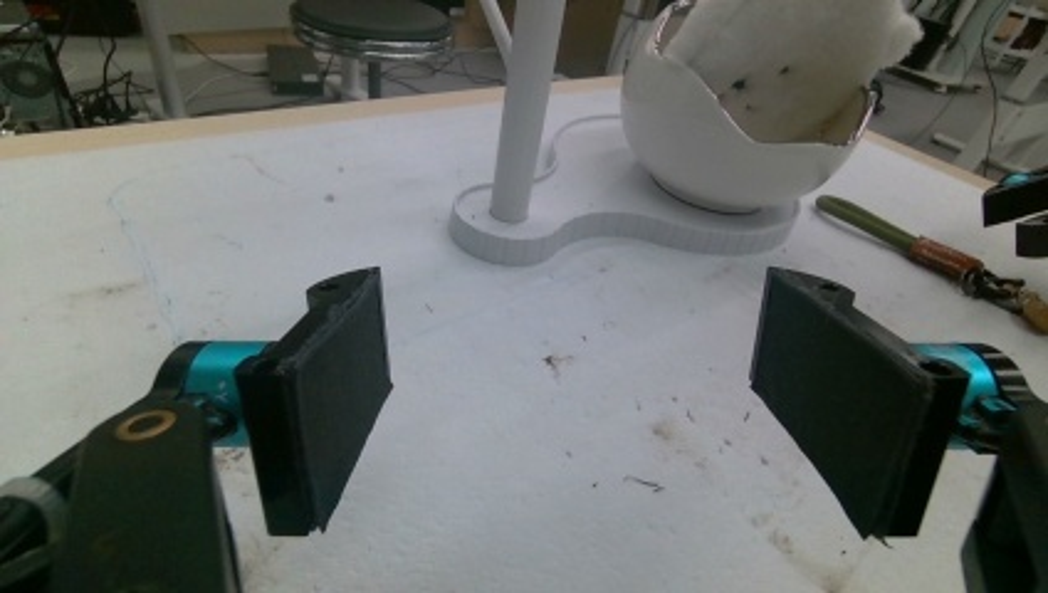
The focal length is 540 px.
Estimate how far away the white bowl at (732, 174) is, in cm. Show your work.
True size ≈ 12.3 cm
Edges: (628, 70), (831, 174)
Apparent size = √((831 - 628)² + (174 - 70)²) = 228 px
Depth = focal length · true size / apparent size = 540 · 12.3 / 228 = 29.1 cm
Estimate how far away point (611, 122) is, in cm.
41.2
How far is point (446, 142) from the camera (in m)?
0.368
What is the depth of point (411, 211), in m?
0.292
